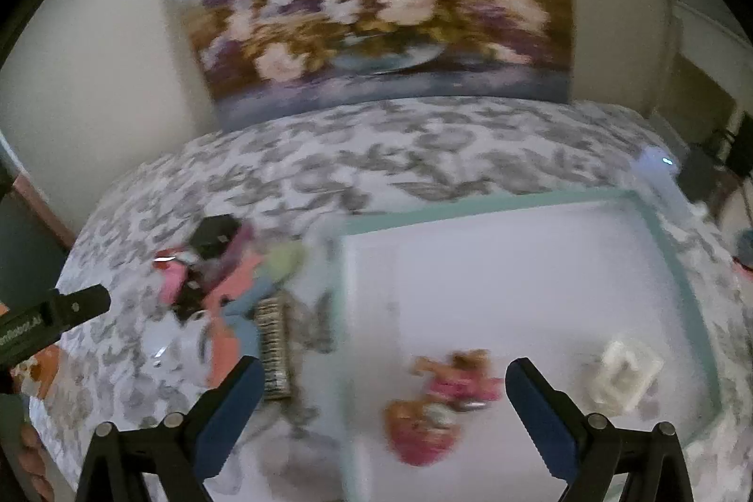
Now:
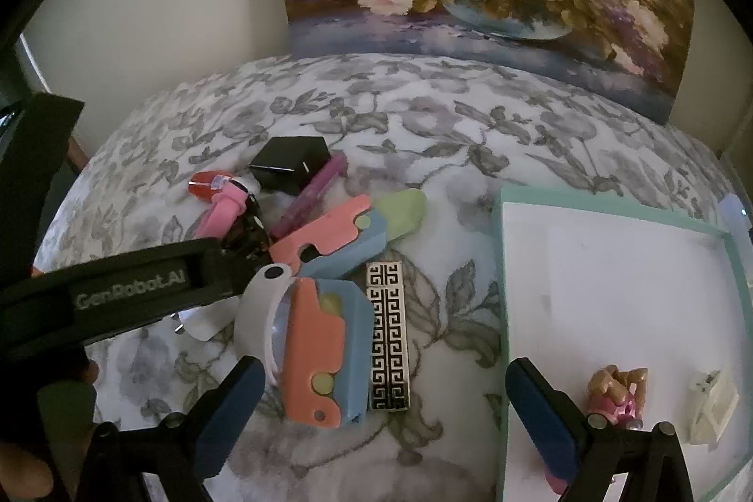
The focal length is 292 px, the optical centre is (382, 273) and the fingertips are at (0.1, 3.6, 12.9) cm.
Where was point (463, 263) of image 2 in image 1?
[325, 289]
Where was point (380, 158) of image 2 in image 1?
[274, 219]
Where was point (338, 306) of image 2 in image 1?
[235, 332]
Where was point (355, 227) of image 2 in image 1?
[252, 277]
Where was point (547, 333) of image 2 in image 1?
[393, 332]
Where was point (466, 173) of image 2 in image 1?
[334, 217]
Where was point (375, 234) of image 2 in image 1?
[264, 280]
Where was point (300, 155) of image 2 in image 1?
[216, 231]
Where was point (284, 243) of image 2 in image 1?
[210, 296]
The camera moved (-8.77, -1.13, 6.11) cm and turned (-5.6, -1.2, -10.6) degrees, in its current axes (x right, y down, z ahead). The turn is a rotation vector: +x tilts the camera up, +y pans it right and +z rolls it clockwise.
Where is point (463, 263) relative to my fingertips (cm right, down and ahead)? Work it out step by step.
Same point in image 1: (325, 289)
Lens distortion: small
Corrected for the turn = (325, 289) rotated by (5.6, 1.2, 10.6) degrees = (332, 250)
Shift in x = 332 - 463 = -131 px
Pixels from centre = 332 - 382 = -50 px
Depth = (focal length * move right - pixels from centre * move ahead) / shift = (292 * (-8.77) - (-50) * 6.11) / (-131) = (-2560.84 - (-305.5)) / (-131) = -2255.34 / (-131) = 17.2 cm
Right of the camera = (x - centre x) * depth / focal length = (463 - 382) * 17.2 / 292 = 4.8 cm
Down from the camera = (y - centre y) * depth / focal length = (263 - 273) * 17.2 / 292 = -0.6 cm
Offset = (right, down, depth) - fingertips = (4.8, -0.6, 17.2) - (0.1, 3.6, 12.9) = (4.7, -4.2, 4.3) cm
Would closing now pinch that exact spot? no
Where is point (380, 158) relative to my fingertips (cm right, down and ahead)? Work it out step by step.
Same point in image 1: (274, 219)
Lens distortion: too large to triangulate
Estimated depth ~ 21.5 cm
Right of the camera ~ -0.2 cm
Down from the camera ~ -9.0 cm
Offset = (right, down, depth) - fingertips = (-0.2, -9.0, 21.5) - (0.1, 3.6, 12.9) = (-0.3, -12.6, 8.6) cm
Would closing now pinch that exact spot? no
